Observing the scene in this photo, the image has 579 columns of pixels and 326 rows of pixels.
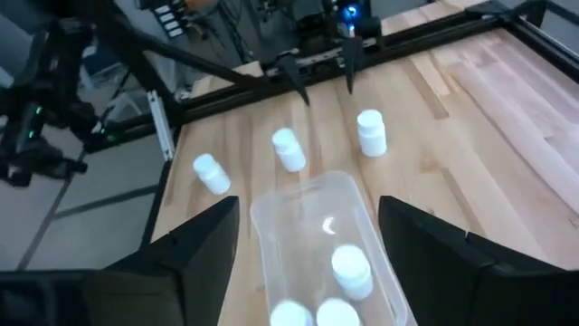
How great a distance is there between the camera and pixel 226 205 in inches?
3.78

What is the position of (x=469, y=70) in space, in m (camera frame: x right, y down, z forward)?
(0.329, -0.169, 0.528)

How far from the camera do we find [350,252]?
11.81 inches

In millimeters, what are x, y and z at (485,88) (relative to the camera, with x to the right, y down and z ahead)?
(331, -127, 489)

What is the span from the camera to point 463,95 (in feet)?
1.620

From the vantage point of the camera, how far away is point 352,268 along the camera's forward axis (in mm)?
294

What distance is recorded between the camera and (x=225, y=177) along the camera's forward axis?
0.517 meters

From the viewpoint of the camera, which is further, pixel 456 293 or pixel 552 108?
pixel 552 108

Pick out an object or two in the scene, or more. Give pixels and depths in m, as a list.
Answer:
- loose bottles (371, 131): 0.434 m
- basket (271, 217): 0.454 m

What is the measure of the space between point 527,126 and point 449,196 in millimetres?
167

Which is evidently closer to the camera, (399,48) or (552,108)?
(552,108)

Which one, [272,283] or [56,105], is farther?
[56,105]

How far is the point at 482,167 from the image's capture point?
401 mm

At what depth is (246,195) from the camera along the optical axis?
1.642ft

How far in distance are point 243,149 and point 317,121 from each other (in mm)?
152

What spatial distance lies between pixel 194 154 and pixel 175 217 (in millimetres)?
151

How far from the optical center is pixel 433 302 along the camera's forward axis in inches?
2.95

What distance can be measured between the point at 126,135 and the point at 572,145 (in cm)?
85.0
